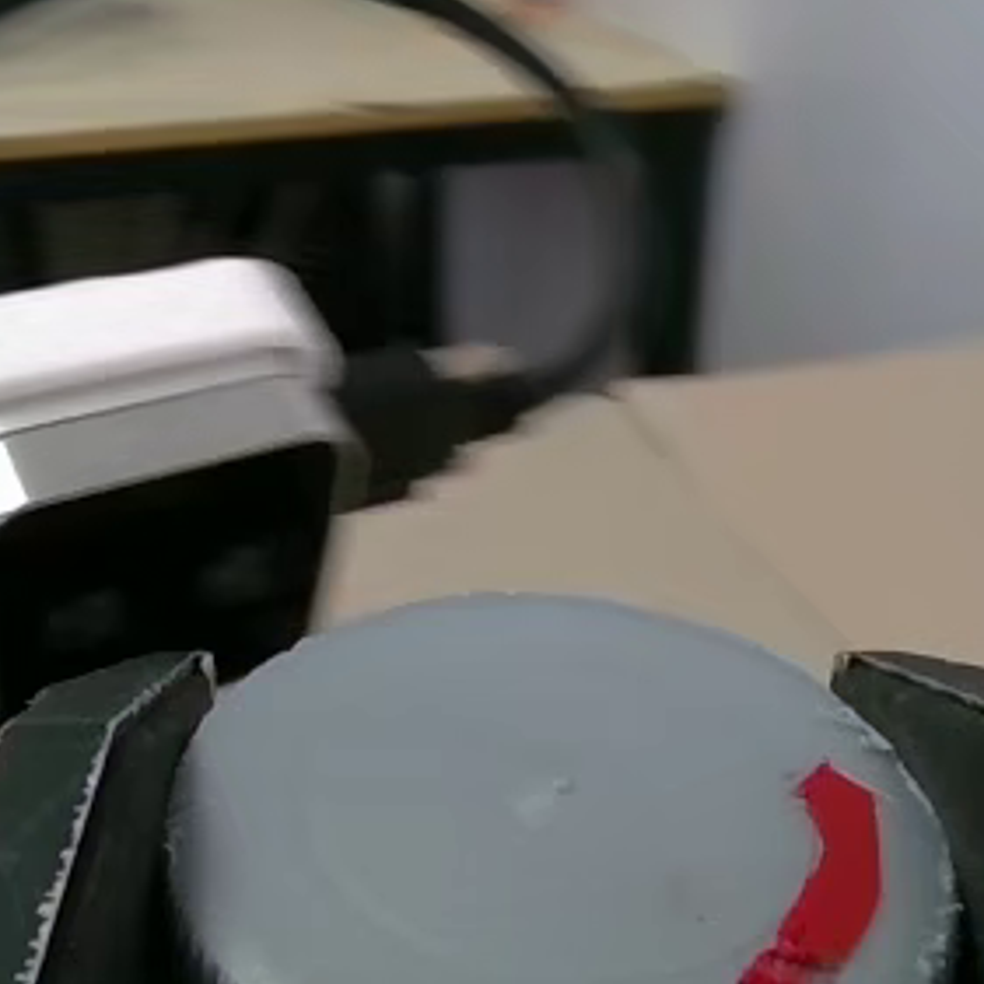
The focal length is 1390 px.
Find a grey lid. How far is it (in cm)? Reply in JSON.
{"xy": [492, 852], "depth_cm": 7.7}
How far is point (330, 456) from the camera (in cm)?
14.5
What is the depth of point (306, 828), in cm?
7.9
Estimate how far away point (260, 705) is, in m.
0.090
